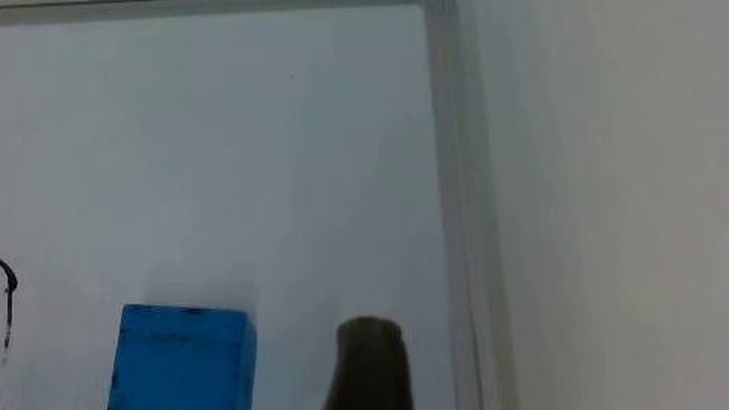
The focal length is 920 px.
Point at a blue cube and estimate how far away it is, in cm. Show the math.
Position in the image: (182, 385)
Edges: (114, 372), (251, 383)
Size in pixels = sqrt((251 - 114)^2 + (383 - 372)^2) = 137 px
Actual size: about 5.5 cm
Depth = focal length * actual size / size in pixels = 920 * 5.5 / 137 = 36.9 cm
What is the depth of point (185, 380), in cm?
35.7
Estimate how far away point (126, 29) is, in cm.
49.2
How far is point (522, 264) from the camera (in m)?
0.42
